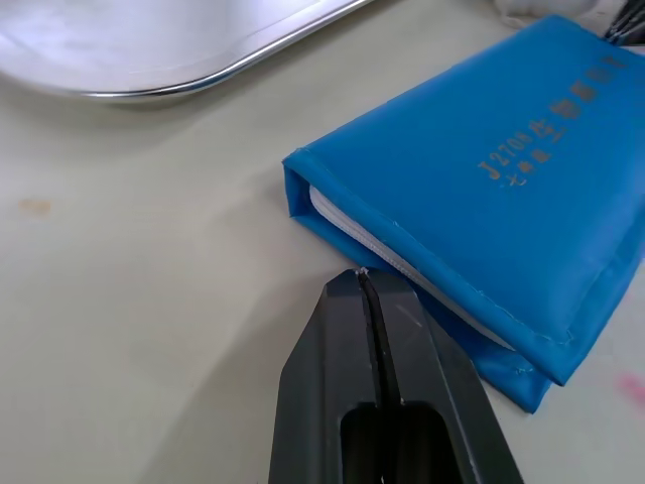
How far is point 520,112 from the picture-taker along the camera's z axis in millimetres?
128

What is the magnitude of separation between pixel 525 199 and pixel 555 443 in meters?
0.06

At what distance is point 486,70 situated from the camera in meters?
0.14

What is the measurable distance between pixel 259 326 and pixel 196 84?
0.309 feet

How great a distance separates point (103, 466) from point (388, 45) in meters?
0.19

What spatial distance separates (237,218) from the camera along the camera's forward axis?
0.387 feet

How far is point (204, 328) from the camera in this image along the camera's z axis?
0.10 metres

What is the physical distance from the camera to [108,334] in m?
0.09

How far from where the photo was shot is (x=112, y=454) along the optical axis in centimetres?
8.0

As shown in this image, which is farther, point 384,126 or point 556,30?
point 556,30

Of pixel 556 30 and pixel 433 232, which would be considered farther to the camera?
pixel 556 30

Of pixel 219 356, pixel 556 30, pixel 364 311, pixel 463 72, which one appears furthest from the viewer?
pixel 556 30

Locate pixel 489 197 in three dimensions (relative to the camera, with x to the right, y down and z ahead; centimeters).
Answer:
(4.3, -1.1, 10.3)

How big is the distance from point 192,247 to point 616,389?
11.7 centimetres

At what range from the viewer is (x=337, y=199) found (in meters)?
0.10

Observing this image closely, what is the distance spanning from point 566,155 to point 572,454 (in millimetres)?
81

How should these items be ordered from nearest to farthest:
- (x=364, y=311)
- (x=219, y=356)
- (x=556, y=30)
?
(x=364, y=311) < (x=219, y=356) < (x=556, y=30)

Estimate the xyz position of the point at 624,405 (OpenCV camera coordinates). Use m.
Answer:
(0.075, 0.041, 0.097)

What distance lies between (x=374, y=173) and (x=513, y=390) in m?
0.06

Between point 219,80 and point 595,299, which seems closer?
point 595,299

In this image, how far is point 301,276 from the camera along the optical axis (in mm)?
109

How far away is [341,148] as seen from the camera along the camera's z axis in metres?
0.11

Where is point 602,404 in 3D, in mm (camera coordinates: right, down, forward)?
(69, 41, 97)
